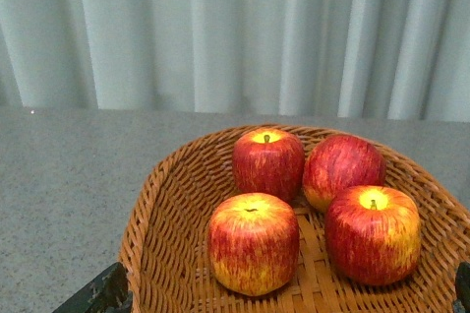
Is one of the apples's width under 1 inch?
No
